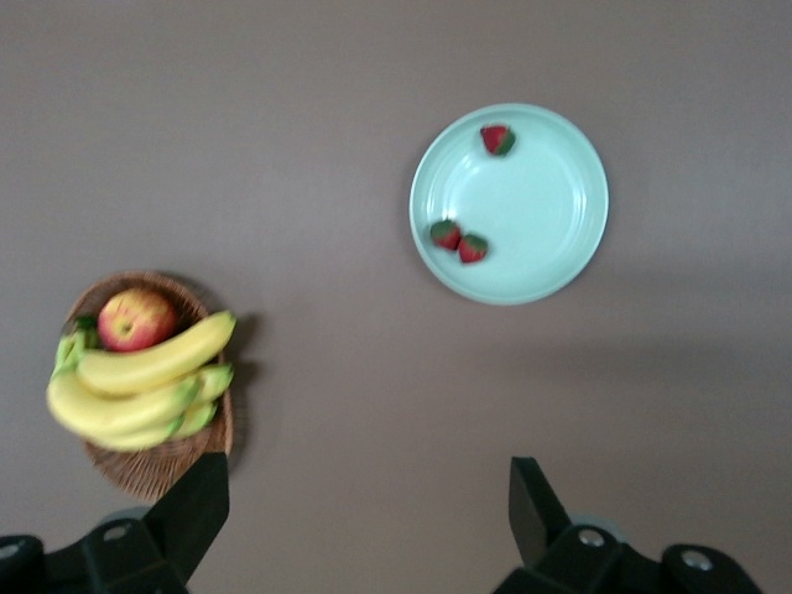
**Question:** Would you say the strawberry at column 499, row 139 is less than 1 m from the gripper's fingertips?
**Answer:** Yes.

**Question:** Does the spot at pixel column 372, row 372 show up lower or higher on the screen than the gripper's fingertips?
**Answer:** Higher.

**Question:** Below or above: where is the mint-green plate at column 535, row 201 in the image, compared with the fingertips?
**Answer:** Above.

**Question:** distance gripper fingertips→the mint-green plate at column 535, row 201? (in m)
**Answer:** 0.408

